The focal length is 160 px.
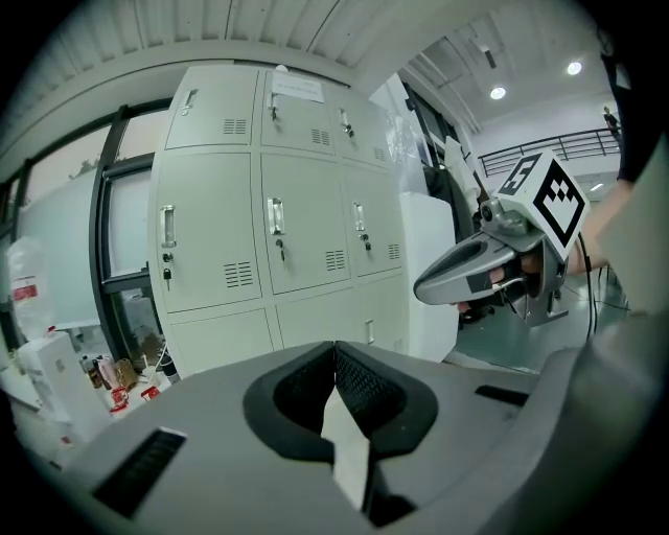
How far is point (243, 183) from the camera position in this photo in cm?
37.8

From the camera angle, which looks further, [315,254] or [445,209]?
[445,209]

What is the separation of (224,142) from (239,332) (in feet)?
1.822

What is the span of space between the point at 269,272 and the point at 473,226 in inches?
57.59

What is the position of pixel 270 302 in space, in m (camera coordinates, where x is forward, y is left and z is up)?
(0.428, 0.182, -0.107)

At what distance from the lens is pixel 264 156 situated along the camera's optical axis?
403mm

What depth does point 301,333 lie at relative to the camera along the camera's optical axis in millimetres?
477

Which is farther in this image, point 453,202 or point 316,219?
point 453,202

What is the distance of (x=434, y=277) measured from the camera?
152mm

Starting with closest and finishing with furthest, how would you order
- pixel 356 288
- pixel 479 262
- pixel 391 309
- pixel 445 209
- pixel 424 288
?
pixel 479 262 → pixel 424 288 → pixel 356 288 → pixel 391 309 → pixel 445 209

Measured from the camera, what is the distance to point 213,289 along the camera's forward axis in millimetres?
353

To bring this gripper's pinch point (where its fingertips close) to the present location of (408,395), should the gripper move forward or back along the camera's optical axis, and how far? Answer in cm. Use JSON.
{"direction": "back", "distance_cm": 5.6}

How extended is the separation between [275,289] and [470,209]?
5.024 feet

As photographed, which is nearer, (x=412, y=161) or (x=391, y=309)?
(x=391, y=309)

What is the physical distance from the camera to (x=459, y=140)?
3.657 meters

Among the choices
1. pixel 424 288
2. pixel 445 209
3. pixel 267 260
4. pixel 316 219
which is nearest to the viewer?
pixel 424 288

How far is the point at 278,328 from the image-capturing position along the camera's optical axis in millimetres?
440

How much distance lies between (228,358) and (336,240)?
19.58 inches

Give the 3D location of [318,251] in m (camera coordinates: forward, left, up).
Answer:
(0.497, 0.050, 0.044)

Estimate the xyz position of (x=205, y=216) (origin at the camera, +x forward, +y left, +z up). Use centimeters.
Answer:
(33.6, 33.3, 12.6)

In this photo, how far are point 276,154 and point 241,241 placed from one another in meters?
0.294

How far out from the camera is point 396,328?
2.306 ft

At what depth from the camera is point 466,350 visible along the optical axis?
2.864 feet

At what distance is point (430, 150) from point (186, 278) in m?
3.893

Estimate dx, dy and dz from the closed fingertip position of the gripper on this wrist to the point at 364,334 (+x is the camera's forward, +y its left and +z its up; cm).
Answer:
(49.4, -11.4, -22.9)

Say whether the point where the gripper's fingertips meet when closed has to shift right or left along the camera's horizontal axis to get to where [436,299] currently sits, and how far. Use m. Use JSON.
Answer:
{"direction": "right", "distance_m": 0.096}

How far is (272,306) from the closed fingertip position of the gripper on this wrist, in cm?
37.7
